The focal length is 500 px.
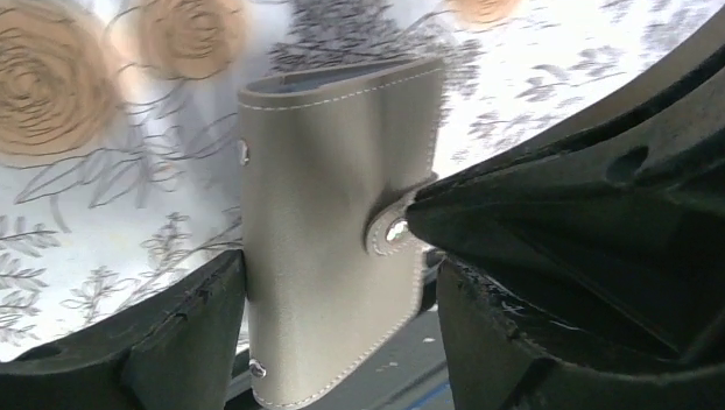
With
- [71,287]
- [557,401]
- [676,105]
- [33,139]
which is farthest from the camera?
[71,287]

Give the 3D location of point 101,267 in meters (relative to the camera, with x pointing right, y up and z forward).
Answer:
(-0.076, -0.018, 0.144)

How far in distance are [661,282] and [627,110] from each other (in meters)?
0.039

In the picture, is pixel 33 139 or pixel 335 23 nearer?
pixel 33 139

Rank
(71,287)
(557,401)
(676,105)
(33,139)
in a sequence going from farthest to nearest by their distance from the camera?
(71,287) > (33,139) > (676,105) > (557,401)

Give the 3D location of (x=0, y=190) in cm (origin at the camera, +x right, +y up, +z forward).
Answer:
(-9.0, 0.4, 12.1)

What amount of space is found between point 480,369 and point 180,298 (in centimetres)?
6.4

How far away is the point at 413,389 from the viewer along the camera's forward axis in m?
0.260

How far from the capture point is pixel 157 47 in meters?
0.127

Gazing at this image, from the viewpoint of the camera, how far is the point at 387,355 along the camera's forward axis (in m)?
0.237

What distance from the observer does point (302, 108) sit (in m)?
0.121

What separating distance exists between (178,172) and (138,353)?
3.12 inches

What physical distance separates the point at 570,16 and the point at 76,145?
0.617ft

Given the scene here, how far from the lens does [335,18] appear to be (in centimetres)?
15.0

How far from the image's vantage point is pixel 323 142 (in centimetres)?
12.9

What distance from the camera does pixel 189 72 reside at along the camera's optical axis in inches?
5.27

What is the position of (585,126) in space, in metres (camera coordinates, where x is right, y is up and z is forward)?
(0.049, 0.018, 0.112)

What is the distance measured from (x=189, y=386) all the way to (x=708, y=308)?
0.104 metres

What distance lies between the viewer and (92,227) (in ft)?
0.451

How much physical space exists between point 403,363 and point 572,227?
151 millimetres

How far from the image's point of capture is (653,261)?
0.110 m

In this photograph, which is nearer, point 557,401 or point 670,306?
point 557,401

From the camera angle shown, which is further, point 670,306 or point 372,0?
point 372,0
